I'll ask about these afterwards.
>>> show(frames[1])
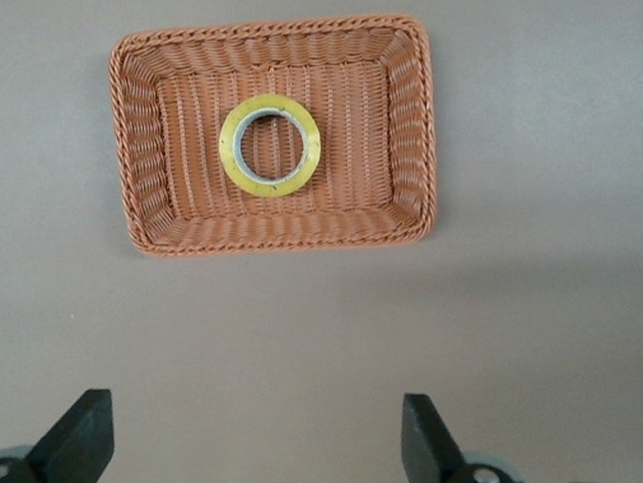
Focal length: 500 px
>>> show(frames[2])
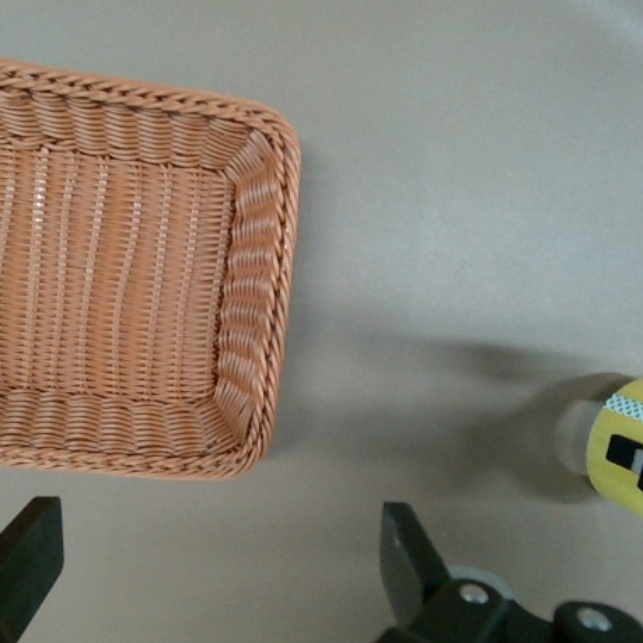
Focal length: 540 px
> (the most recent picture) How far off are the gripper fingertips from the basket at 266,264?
The basket at 266,264 is 21.8 centimeters away.
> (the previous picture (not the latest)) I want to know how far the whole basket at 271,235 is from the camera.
It's about 57.1 centimeters away.
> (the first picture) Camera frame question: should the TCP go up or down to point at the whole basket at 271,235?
Up.
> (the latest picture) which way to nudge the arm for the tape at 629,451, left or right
Looks like right.
